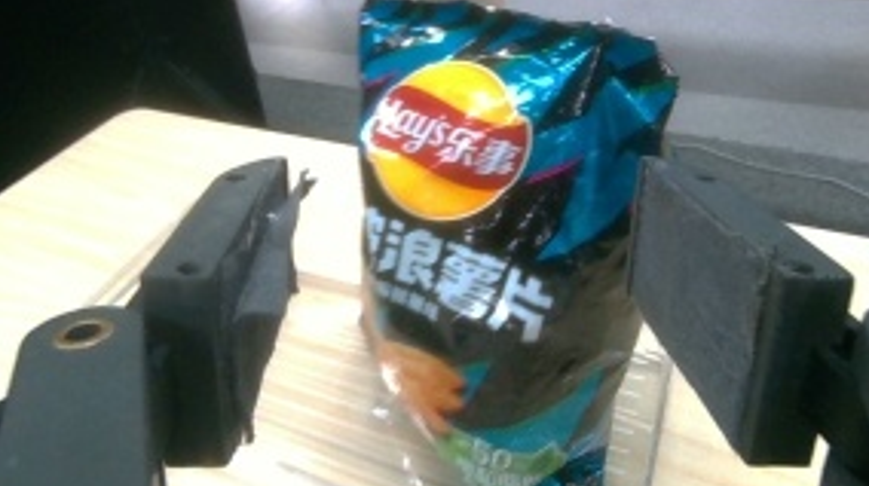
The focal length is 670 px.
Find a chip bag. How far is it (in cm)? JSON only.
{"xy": [488, 236], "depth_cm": 22.7}
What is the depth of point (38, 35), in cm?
134.6
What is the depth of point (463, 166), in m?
0.23
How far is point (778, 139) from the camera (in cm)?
149.5
